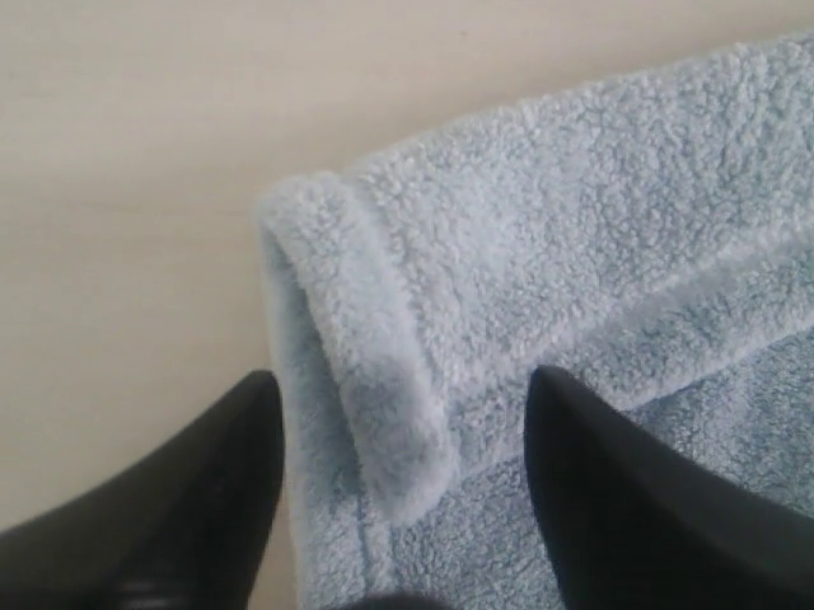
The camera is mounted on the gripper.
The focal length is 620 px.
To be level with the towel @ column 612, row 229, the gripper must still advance 42 mm.
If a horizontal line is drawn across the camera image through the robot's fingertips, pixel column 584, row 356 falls above it.
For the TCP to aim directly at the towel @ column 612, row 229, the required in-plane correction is 47 mm right and 30 mm up.
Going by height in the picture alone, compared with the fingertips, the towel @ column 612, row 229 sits higher.
